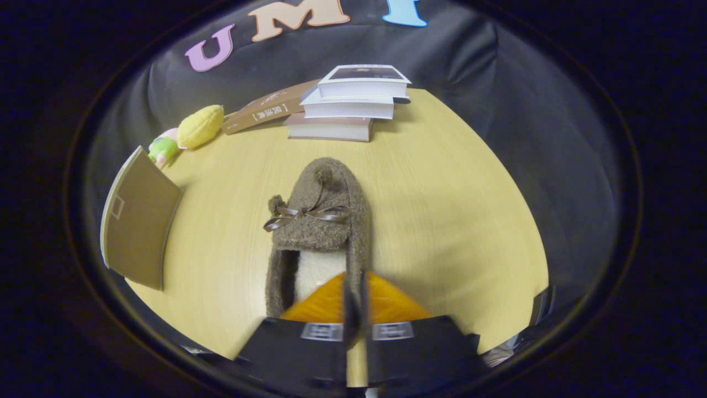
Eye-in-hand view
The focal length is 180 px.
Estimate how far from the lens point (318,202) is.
7.0 in

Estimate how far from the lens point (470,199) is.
9.0 in

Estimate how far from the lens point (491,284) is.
6.5 in

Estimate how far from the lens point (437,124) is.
12.8 in

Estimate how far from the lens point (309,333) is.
2.5 in

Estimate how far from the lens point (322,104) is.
10.9 in

